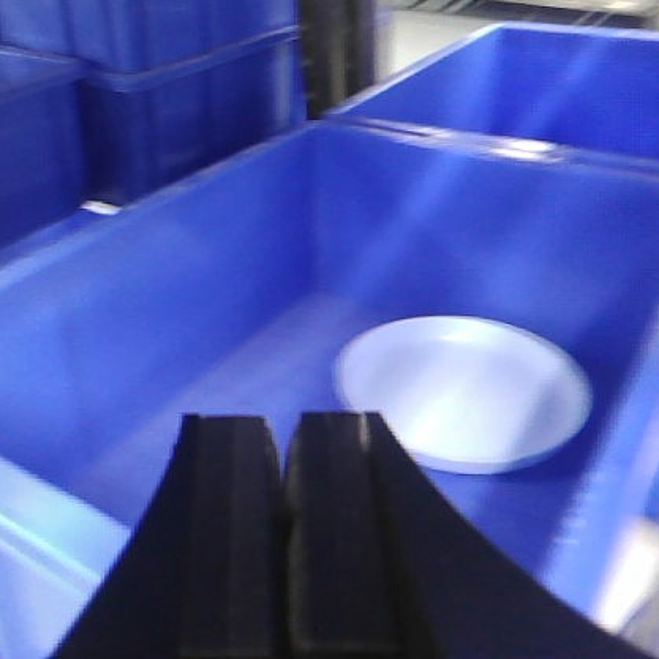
[INFO] the white plate at column 478, row 397 width estimate (millimeters): 181
[INFO] the white plate at column 478, row 397 depth from viewpoint (millimeters): 586
